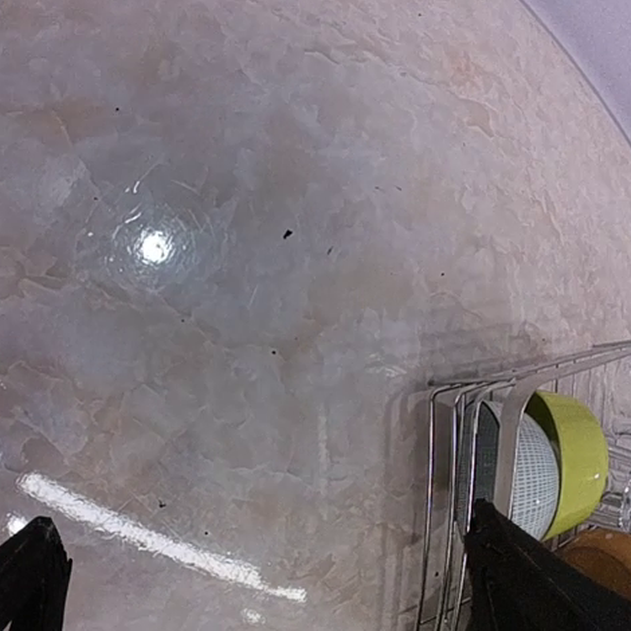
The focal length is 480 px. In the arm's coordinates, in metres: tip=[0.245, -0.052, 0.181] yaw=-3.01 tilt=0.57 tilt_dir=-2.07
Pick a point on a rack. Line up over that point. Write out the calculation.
Rack: pixel (588, 388)
Spot straight below the gripper: (150, 400)
Error right in the image ~ 0.384 m
Error up in the image ~ -0.032 m (measured parallel to the ground, though from here the point appears above the landing spot)
Image right, in the arm's axes = (cos(yaw), sin(yaw)) = (cos(-3.01), sin(-3.01)) = (-0.991, -0.131)
Image up, in the arm's axes = (-sin(yaw), cos(yaw)) = (0.131, -0.991)
Move = error right * image right + error up * image up = 0.384 * (-0.991, -0.131) + (-0.032) * (0.131, -0.991) = (-0.385, -0.019) m
New position = tip + move = (0.245, -0.052) + (-0.385, -0.019) = (-0.140, -0.071) m
Length of the move = sqrt((-0.385)**2 + (-0.019)**2) = 0.385 m
Lined up already (within 0.02 m)? 0.385 >= 0.02, so no
